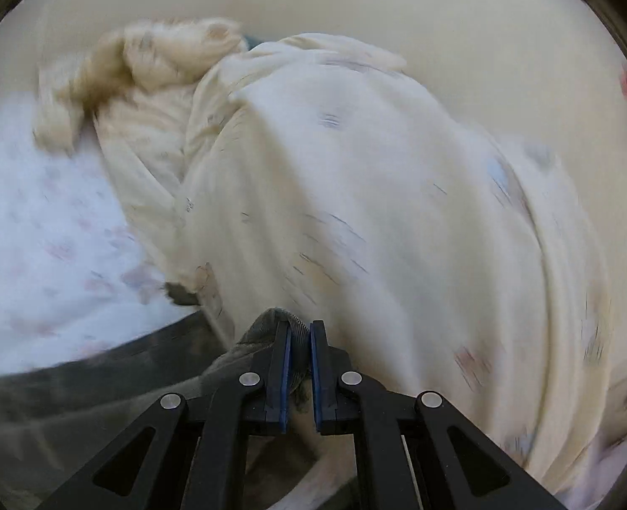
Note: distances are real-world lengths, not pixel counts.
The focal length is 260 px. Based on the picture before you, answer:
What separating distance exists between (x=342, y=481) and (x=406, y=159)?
1.147 feet

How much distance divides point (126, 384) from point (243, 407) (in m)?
0.252

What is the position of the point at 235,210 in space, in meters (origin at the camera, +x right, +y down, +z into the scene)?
(-0.055, -0.031, 0.174)

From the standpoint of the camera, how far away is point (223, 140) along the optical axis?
184 mm

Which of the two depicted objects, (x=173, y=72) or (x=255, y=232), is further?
(x=173, y=72)

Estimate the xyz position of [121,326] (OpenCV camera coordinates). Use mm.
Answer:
(-232, 85, 242)

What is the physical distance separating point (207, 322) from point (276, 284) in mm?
181

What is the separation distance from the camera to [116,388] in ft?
0.635

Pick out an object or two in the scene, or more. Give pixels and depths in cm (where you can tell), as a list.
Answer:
- sheet (40, 256)
- pants (102, 387): 18.5 cm
- cream quilt (376, 193): 12.7 cm

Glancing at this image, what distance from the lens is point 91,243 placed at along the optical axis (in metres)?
0.279

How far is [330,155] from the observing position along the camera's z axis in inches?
5.37

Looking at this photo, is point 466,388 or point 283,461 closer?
point 466,388

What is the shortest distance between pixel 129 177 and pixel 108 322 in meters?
0.226

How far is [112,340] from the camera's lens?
0.226 m

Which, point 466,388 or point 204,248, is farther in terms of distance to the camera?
point 204,248

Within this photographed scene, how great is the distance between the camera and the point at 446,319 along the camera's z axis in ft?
0.347

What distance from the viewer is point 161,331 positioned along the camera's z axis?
0.856 ft

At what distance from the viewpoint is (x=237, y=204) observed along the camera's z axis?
0.564ft
